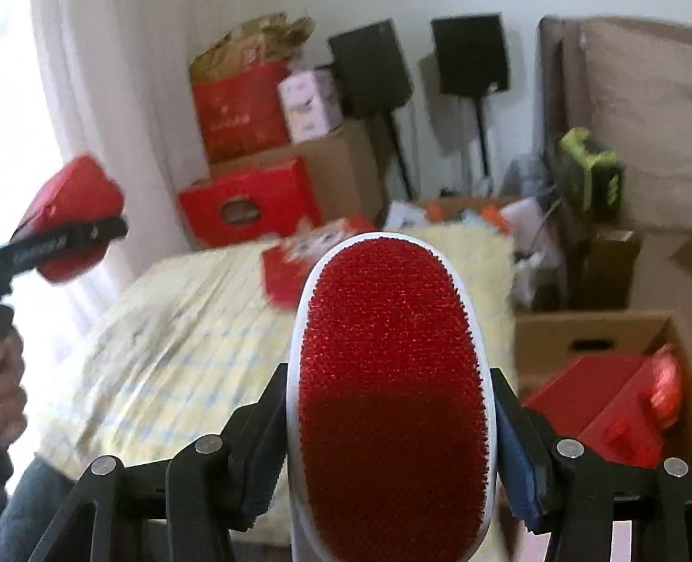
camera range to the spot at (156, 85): 28 inches
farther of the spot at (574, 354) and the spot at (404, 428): The spot at (574, 354)
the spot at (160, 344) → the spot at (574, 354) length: 21 inches
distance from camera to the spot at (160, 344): 17 inches
